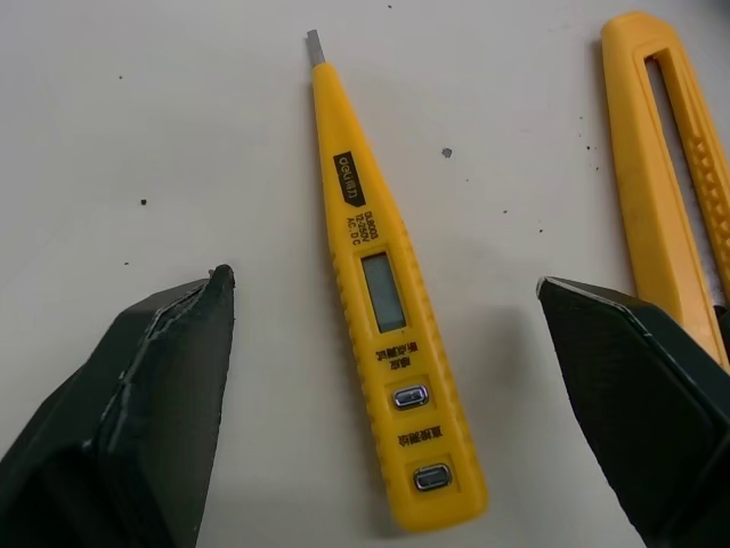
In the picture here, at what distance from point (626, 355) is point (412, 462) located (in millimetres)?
42

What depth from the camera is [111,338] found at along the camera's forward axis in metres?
0.06

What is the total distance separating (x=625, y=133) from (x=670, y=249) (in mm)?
38

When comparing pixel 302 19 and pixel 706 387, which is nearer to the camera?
pixel 706 387

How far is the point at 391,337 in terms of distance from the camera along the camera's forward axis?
0.09 meters

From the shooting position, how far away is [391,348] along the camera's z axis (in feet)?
0.30

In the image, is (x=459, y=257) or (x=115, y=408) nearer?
(x=115, y=408)

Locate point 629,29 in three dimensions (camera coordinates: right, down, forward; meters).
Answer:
(0.081, -0.075, 0.135)

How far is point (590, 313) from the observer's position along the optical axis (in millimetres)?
78

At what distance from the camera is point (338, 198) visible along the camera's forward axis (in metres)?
0.10

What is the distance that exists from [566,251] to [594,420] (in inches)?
1.97

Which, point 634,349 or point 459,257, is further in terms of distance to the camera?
point 459,257

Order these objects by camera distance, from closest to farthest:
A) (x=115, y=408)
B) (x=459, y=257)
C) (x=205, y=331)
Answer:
(x=115, y=408), (x=205, y=331), (x=459, y=257)

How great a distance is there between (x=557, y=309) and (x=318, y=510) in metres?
0.06

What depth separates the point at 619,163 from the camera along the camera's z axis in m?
0.12

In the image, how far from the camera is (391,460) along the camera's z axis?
0.08 meters

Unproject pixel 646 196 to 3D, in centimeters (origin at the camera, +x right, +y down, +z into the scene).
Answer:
(7.3, -2.0, 11.5)

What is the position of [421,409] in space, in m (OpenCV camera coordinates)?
(0.011, 0.026, 0.087)

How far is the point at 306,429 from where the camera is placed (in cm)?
9.3

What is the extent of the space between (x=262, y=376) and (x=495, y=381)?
51 mm

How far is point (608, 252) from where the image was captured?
11.7 centimetres

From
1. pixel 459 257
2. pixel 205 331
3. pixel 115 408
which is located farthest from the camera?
pixel 459 257
